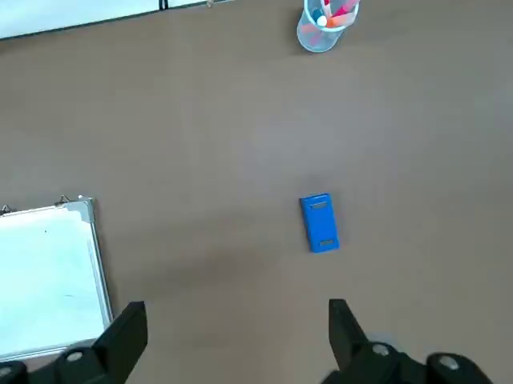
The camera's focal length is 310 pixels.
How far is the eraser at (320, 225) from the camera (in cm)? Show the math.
Physical size ≈ 11.4 cm
Endpoints: (314, 194), (325, 252)
Size in pixels = √((325 − 314)² + (252 − 194)²) = 59 px
Distance from the camera = focal length × physical size ÷ size in pixels = 310 × 11.4 ÷ 59 = 59.9 cm
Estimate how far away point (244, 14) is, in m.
0.593
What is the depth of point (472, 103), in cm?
60.6
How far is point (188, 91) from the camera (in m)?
0.601
